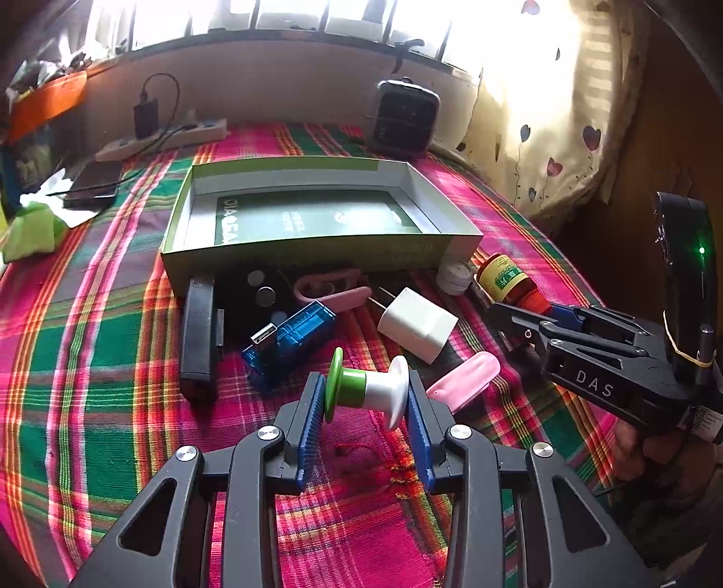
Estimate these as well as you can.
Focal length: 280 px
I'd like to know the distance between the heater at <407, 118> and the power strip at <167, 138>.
40.3 cm
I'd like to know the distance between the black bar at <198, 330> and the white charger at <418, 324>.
11.9 cm
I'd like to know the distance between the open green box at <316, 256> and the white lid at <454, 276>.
10.3 cm
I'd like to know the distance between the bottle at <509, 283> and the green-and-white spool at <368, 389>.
12.6 cm
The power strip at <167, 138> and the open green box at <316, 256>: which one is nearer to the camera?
the open green box
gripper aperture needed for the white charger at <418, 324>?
3.9 cm
